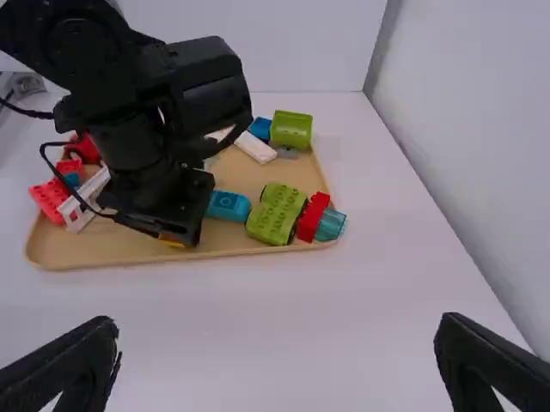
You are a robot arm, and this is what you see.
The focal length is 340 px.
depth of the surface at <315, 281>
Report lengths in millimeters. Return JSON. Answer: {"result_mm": 400}
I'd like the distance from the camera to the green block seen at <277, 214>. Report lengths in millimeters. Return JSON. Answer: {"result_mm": 436}
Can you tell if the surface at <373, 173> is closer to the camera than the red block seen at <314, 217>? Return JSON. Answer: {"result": false}
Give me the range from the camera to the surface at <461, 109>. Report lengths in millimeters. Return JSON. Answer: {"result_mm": 489}
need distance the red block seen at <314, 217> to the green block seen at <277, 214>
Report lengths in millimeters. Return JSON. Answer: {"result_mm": 48}
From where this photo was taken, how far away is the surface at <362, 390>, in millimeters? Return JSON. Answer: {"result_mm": 323}
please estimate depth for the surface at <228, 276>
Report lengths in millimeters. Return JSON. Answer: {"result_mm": 393}
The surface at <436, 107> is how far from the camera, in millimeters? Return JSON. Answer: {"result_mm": 541}
